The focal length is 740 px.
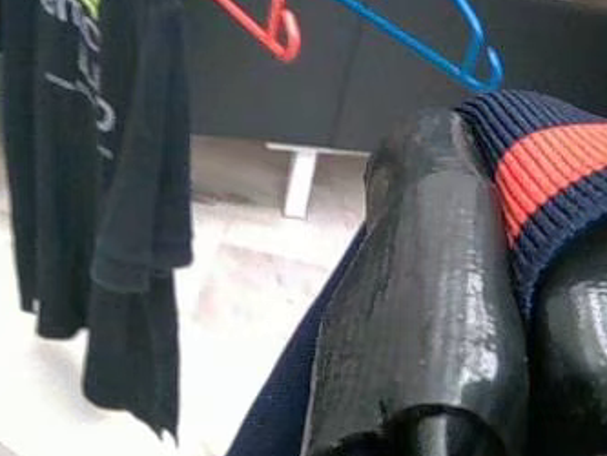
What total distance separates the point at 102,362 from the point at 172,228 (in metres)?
0.303

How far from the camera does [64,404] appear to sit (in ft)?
3.482

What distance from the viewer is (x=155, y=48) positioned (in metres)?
0.584

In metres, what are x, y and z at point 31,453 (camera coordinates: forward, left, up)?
(1.000, 0.338, -0.283)

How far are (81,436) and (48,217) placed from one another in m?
0.351

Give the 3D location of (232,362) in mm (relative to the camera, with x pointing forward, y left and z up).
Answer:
(1164, 103, -203)

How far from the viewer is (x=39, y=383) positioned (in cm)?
107.6

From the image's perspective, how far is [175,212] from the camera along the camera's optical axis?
625 mm

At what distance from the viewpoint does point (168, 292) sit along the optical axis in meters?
0.781

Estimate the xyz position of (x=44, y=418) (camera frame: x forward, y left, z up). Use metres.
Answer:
(1.040, 0.337, -0.250)

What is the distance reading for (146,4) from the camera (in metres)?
0.577

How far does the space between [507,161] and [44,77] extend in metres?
0.725

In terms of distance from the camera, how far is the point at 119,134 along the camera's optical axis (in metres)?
0.667

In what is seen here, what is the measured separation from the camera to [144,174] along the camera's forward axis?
1.992 feet

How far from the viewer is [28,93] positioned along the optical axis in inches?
30.56
